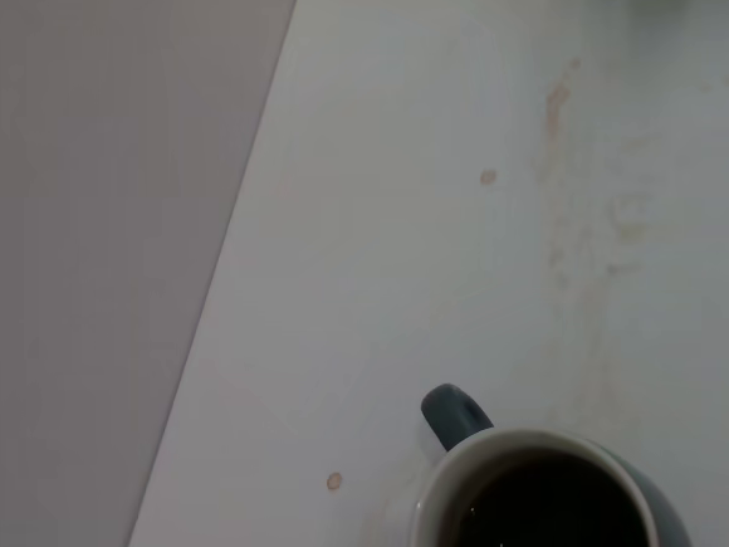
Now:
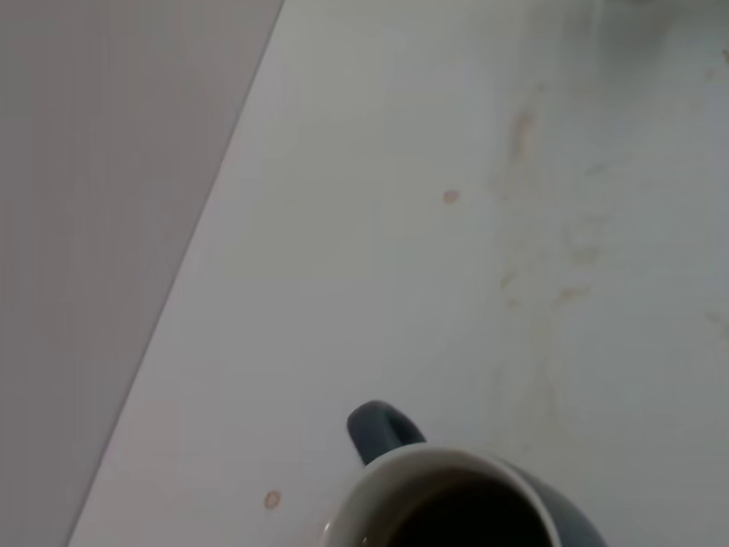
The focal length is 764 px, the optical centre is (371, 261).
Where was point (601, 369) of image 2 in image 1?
[654, 342]
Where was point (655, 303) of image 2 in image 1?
[703, 277]
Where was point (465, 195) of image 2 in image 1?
[503, 175]
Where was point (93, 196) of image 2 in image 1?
[135, 191]
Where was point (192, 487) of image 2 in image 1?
[252, 471]
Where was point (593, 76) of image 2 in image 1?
[625, 51]
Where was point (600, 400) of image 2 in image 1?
[655, 373]
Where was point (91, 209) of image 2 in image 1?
[133, 203]
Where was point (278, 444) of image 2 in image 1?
[335, 427]
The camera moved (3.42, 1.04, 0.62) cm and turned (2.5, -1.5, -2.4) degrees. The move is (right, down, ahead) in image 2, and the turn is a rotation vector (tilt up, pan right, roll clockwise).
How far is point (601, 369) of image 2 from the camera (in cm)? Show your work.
Match in image 1: (654, 342)
Lens distortion: small
Corrected for the turn = (654, 342) rotated by (-2.5, 1.5, 2.4) degrees = (674, 389)
Disparity in x = 674 − 601 = 73 px
Pixels from centre = 674 − 371 = 303 px
Depth = (focal length × move right − pixels from centre × move ahead) ÷ disparity = (764 × 3.42 − 303 × 0.62) ÷ 73 = (2612.88 − 187.86) ÷ 73 = 2425.02 ÷ 73 = 33.2 cm
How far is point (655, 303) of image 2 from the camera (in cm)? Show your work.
Match in image 1: (703, 277)
Lens distortion: small
Corrected for the turn = (703, 277) rotated by (-2.5, 1.5, 2.4) degrees = (726, 325)
Disparity in x = 726 − 655 = 71 px
Pixels from centre = 726 − 371 = 355 px
Depth = (focal length × move right − pixels from centre × move ahead) ÷ disparity = (764 × 3.42 − 355 × 0.62) ÷ 71 = (2612.88 − 220.1) ÷ 71 = 2392.78 ÷ 71 = 33.7 cm
